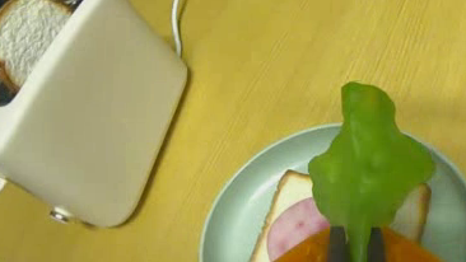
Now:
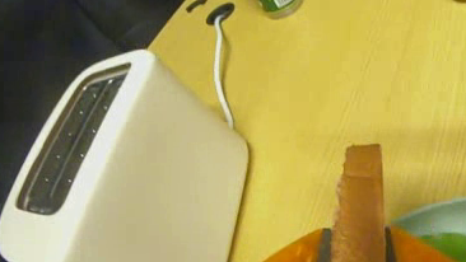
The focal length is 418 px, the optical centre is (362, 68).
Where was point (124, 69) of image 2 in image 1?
out of view
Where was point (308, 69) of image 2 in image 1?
[252, 12]
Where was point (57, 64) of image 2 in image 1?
hidden
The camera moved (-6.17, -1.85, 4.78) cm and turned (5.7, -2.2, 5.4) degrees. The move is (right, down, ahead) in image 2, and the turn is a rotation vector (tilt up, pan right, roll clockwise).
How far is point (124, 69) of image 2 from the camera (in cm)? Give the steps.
In image 1: out of view, so can't triangulate
Depth by eye ≈ 28.2 cm
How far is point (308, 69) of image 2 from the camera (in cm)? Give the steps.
In image 1: (252, 12)
Lens distortion: too large to triangulate
Depth by eye ≈ 46.4 cm
